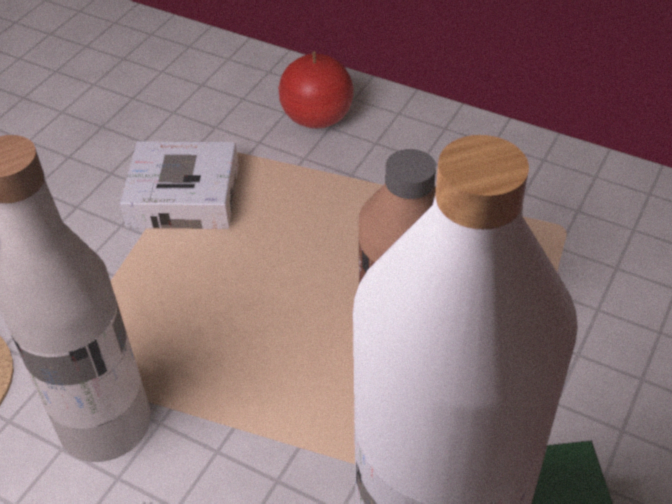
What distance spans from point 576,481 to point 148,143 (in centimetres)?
42.8

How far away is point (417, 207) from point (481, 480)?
21.2 cm

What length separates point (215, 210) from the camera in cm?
70.7

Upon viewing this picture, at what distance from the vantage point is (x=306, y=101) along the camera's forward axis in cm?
76.2

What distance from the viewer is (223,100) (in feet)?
2.729

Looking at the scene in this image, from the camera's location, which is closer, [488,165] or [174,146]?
[488,165]

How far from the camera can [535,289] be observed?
1.082ft

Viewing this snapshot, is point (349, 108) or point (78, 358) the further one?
point (349, 108)

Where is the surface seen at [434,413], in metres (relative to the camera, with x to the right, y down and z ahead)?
(0.037, 0.060, 0.343)

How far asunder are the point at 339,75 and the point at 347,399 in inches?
11.36

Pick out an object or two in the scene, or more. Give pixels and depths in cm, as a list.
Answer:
- box (180, 185): 71.7 cm
- bottle (461, 343): 32.8 cm

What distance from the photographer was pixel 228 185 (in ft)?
2.353

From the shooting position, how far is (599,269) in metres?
0.686

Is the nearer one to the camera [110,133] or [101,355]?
[101,355]

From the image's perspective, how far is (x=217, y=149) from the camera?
2.442ft

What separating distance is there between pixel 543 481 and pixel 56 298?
284 millimetres

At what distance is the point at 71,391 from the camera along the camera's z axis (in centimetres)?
52.8

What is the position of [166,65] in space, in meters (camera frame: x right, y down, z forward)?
(-0.159, -0.175, 0.869)
